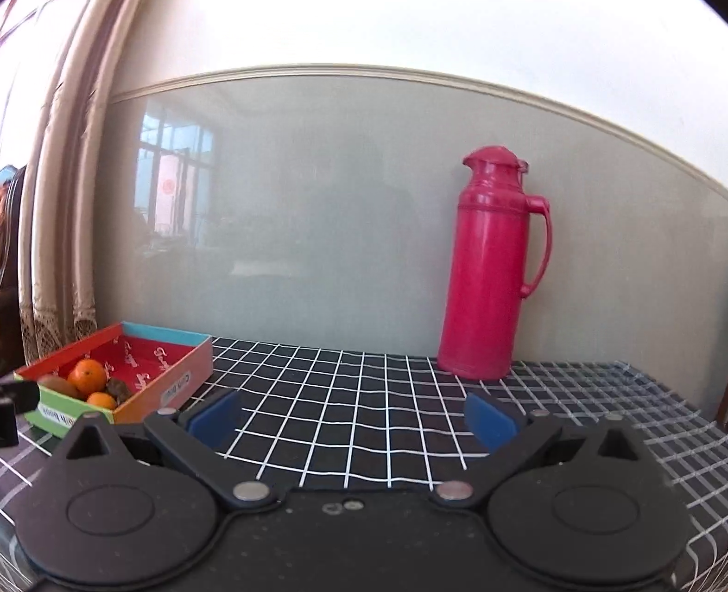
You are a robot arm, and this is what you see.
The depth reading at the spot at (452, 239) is 0.632 m.
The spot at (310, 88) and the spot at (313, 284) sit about 0.397 m from each other.
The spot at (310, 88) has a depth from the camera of 0.593 m.
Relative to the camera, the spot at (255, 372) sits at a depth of 0.487 m.
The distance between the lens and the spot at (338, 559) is 0.039 m.
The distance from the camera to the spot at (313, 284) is 0.651 m.
